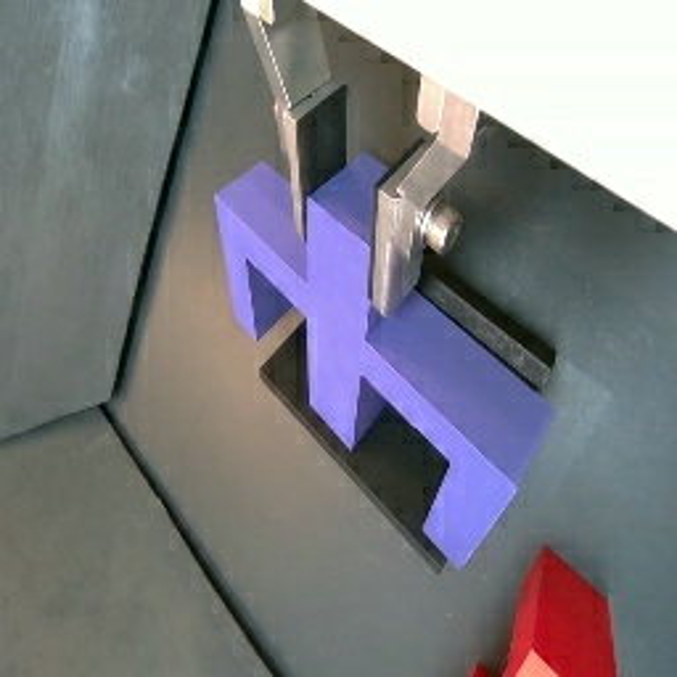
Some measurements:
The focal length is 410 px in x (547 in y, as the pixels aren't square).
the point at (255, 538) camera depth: 29.1 cm
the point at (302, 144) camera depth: 13.2 cm
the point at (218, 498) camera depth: 30.8 cm
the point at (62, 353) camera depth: 33.7 cm
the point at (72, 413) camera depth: 36.8 cm
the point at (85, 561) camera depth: 31.4 cm
